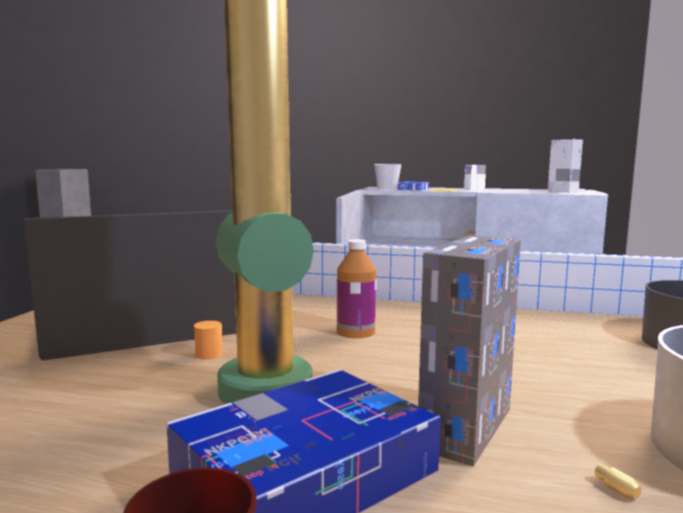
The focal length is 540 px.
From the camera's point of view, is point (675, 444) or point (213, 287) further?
point (213, 287)

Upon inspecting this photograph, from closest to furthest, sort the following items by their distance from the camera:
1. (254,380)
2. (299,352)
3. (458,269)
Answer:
(458,269) → (254,380) → (299,352)

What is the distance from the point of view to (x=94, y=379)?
2.505 feet

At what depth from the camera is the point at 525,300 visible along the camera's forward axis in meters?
1.152

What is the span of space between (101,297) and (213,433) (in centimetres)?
44.2

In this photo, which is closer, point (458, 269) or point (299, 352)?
point (458, 269)

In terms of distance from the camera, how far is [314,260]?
1243 millimetres

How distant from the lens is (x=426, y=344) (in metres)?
0.558

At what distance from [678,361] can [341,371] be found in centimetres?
35.7

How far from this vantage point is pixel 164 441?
1.961 ft

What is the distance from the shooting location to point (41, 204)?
2349 millimetres

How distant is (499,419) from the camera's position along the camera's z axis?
24.93 inches

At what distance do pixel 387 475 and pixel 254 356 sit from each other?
24.8cm

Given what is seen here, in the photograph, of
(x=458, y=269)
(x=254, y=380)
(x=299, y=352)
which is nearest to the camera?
(x=458, y=269)

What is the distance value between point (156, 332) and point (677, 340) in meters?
0.752

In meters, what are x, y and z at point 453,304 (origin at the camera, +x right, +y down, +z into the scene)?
(0.111, 0.048, 0.536)

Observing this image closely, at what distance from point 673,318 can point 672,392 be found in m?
0.364

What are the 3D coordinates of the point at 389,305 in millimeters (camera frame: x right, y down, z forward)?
(103, 105, 1158)

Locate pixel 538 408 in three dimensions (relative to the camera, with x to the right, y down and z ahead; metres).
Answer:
(0.248, 0.192, 0.682)

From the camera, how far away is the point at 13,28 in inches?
91.64

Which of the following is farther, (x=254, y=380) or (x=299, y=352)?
(x=299, y=352)

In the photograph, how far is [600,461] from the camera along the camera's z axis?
0.565 metres

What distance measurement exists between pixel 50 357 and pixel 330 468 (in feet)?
1.925
